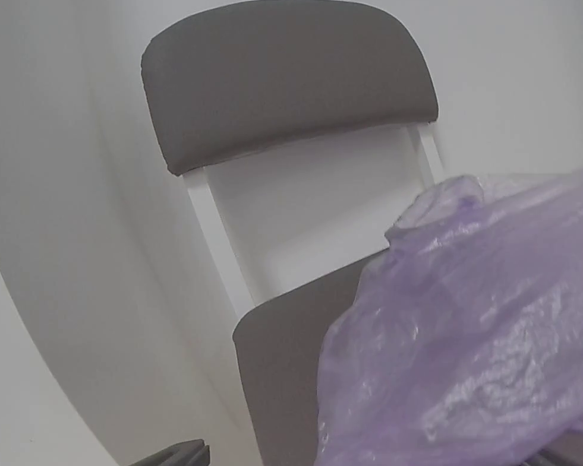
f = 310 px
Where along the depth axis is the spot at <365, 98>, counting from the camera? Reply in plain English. It's roughly 38.3 centimetres from the lens.
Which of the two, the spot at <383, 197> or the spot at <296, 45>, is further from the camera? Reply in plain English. The spot at <383, 197> lies farther out.
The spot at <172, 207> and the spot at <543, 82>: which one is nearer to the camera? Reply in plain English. That would be the spot at <172, 207>.
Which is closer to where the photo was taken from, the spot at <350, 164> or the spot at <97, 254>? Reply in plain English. That would be the spot at <97, 254>.
